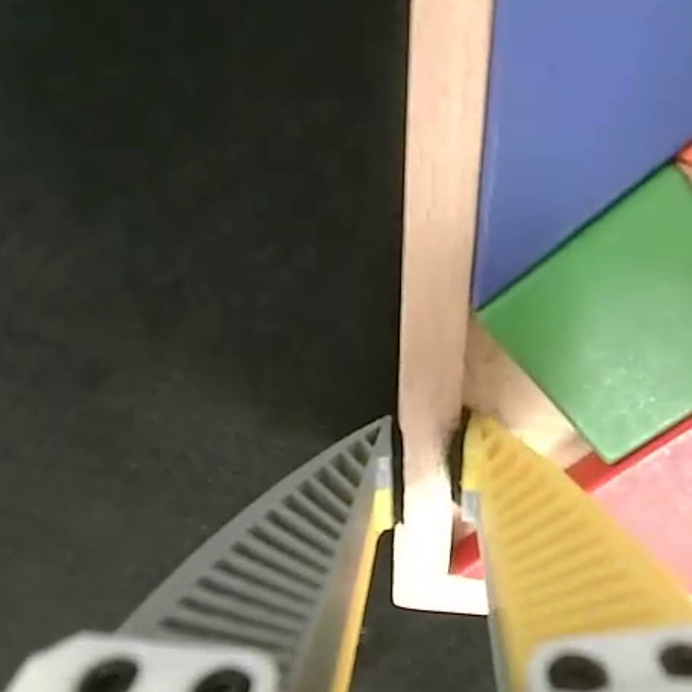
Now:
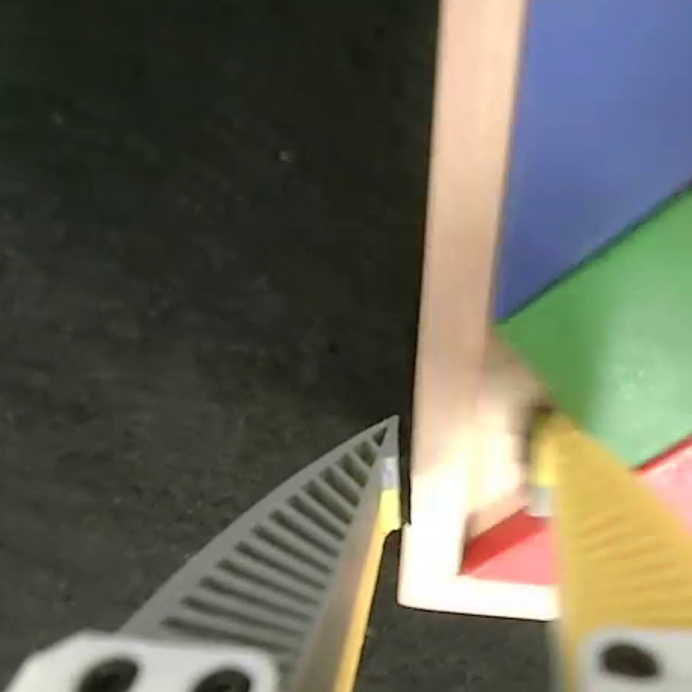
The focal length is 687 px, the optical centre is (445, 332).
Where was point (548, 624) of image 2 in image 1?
hidden
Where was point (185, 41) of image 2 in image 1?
out of view
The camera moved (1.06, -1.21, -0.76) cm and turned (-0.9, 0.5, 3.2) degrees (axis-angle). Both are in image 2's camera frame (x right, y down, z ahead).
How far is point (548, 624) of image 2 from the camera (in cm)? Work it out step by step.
Match in image 1: hidden, so can't triangulate
Estimated depth ≈ 13.8 cm
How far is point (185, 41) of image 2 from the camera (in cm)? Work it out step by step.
Match in image 1: out of view, so can't triangulate
Estimated depth ≈ 9.2 cm
